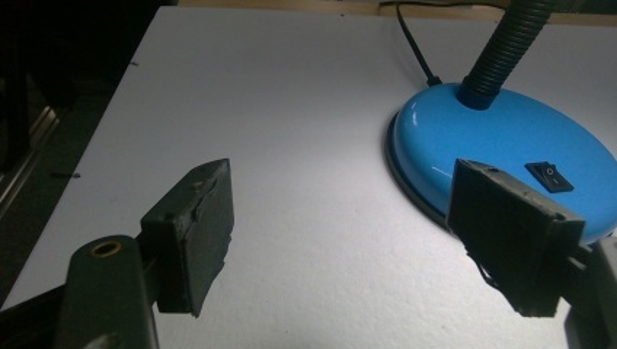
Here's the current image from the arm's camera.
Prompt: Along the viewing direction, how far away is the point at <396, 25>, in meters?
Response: 0.366 m.

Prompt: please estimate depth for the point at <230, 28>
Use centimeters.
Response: 32.1 cm.

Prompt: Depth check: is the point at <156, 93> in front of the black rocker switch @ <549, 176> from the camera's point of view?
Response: No.

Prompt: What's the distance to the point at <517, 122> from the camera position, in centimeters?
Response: 20.7 cm.

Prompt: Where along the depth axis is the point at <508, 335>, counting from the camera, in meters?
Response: 0.137 m.

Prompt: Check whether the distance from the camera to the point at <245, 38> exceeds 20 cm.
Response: Yes.

